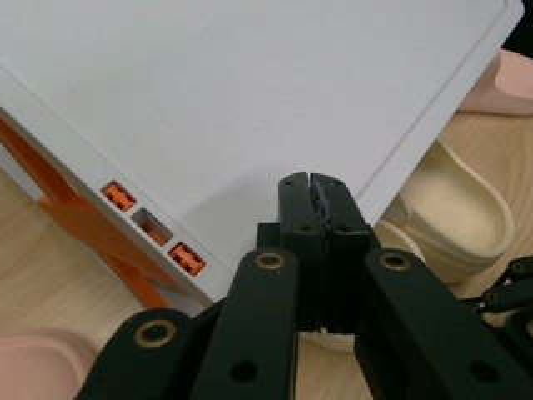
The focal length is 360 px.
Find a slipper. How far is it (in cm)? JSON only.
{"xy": [512, 90], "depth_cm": 40.4}
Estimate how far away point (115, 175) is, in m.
0.105
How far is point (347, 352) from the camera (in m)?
0.264
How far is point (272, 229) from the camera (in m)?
0.090
